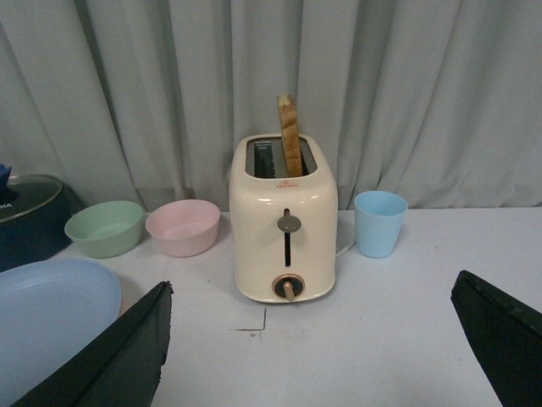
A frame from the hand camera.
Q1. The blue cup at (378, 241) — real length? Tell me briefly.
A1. It measures roughly 10.1 cm.

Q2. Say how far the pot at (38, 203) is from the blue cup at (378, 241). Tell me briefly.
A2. They're about 51.1 cm apart.

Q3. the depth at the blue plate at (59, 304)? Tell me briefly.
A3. Depth: 43.5 cm.

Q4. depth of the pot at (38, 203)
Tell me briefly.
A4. Looks like 50.5 cm.

